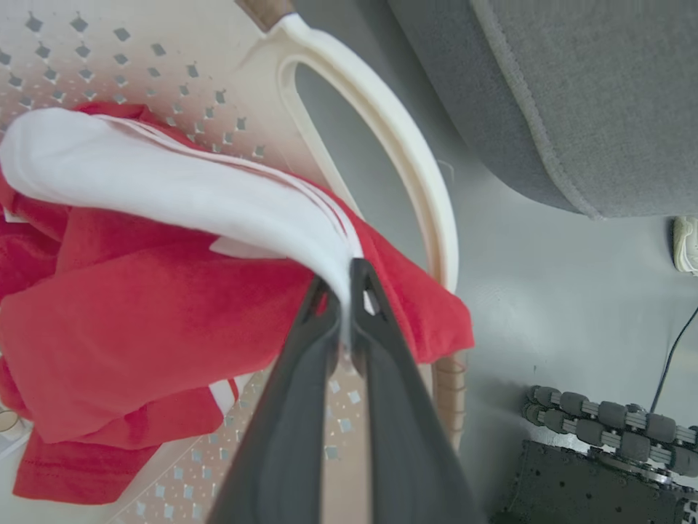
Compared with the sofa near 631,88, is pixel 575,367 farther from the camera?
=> Yes
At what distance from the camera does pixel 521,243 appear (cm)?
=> Approx. 44.3 cm
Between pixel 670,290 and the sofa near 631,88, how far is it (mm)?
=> Approx. 853 mm
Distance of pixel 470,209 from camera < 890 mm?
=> Yes
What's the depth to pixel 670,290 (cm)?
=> Approx. 82.9 cm
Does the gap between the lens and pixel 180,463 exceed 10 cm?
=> Yes
